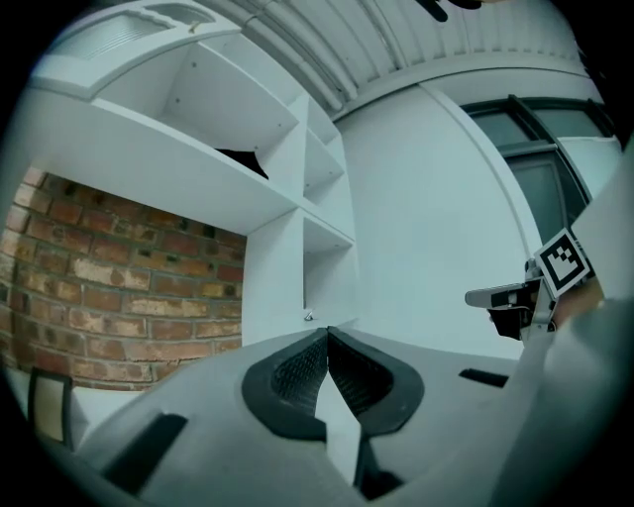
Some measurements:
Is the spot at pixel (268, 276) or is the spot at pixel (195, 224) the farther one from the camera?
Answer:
The spot at pixel (195, 224)
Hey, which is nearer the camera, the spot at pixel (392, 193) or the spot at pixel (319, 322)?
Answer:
The spot at pixel (319, 322)
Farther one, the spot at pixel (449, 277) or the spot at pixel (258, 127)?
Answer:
The spot at pixel (449, 277)
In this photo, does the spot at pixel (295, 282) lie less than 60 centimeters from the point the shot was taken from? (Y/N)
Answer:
Y
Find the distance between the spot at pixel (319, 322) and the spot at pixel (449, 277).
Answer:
61.0 centimeters
